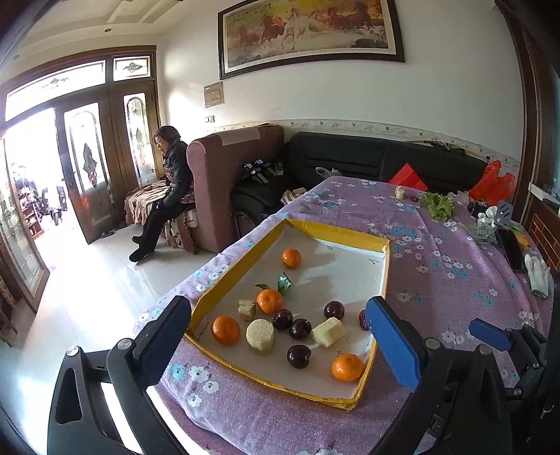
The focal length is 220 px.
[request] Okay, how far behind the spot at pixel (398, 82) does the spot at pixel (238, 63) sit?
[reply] 50 centimeters
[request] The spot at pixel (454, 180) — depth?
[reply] 116 centimeters
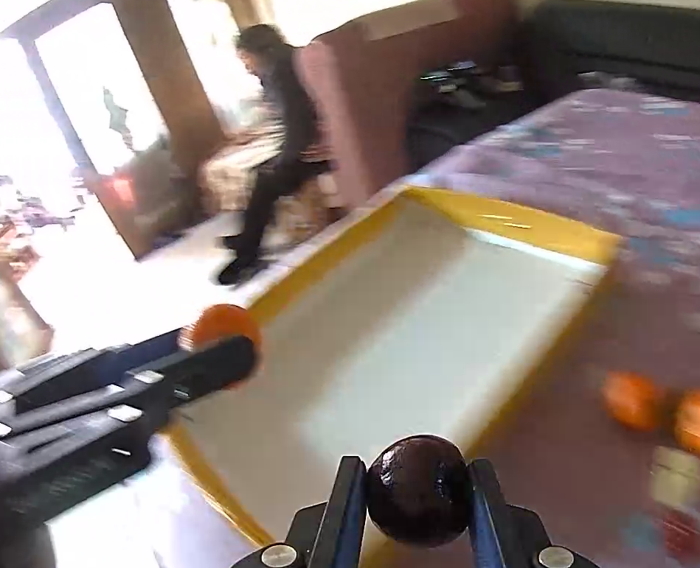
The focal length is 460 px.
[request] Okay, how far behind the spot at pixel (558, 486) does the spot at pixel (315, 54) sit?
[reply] 109 centimeters
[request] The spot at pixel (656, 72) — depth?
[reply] 112 centimeters
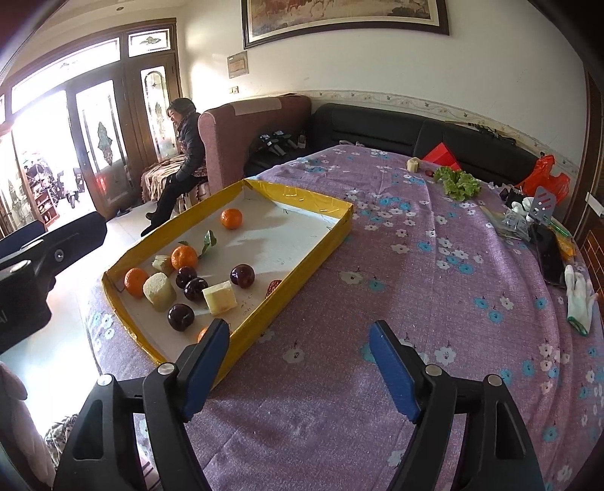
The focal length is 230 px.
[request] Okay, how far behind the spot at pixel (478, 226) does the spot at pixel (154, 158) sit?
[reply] 211 centimeters
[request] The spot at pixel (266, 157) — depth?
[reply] 138 centimeters
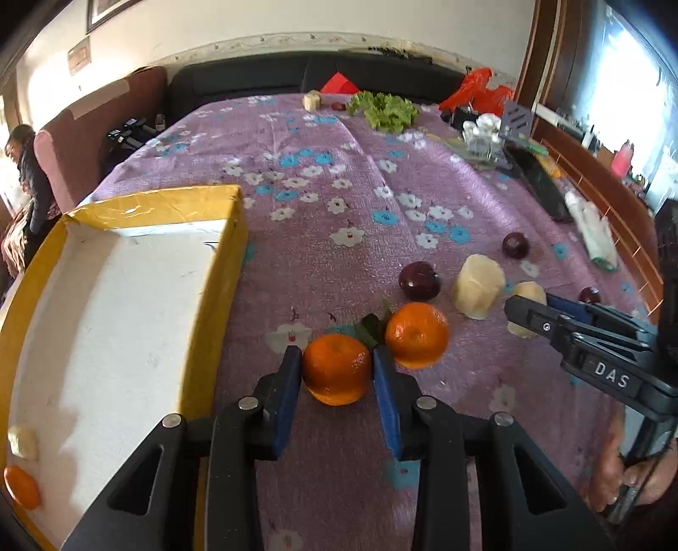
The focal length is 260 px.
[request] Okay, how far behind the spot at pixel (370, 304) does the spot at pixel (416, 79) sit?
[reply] 86 centimeters
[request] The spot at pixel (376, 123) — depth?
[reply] 36 centimeters
